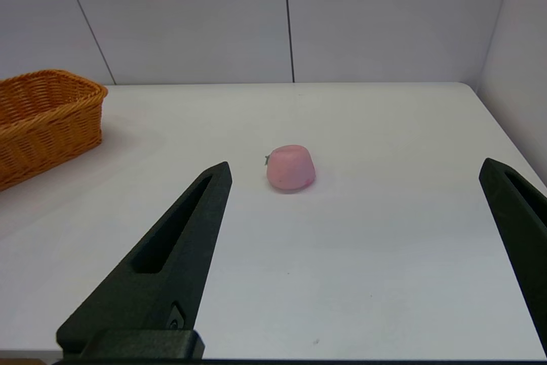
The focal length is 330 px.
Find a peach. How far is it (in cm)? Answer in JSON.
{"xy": [290, 167], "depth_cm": 42.6}
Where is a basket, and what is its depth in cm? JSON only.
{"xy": [41, 116], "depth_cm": 45.8}
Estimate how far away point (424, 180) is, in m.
0.453
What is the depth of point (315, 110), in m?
0.611
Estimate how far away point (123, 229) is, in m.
0.407
